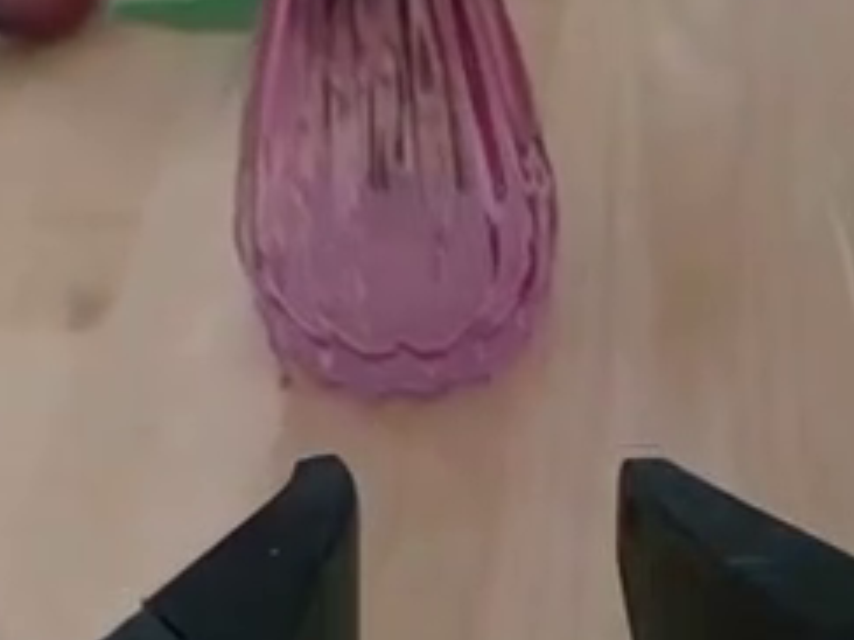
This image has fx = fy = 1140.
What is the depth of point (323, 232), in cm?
21.4
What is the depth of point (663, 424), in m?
0.235
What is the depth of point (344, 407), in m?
0.242
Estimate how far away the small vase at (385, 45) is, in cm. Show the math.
Physical span ≈ 4.7 cm
Opposite edges: (257, 45), (516, 45)
Span in the image = 516 - 257 = 259 px
Depth = focal length * physical span / span in the image = 1140 * 4.7 / 259 = 20.7 cm
